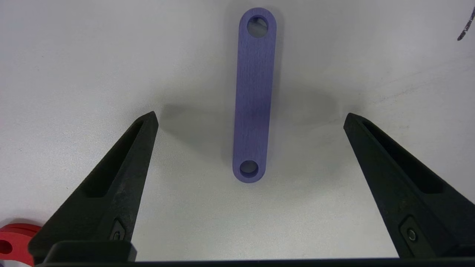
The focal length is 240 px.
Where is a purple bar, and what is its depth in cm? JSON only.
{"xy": [253, 96], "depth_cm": 12.0}
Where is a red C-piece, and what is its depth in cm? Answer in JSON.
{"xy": [11, 245], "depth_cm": 13.9}
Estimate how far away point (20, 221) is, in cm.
14.5
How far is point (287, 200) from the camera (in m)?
0.142
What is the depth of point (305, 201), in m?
0.142
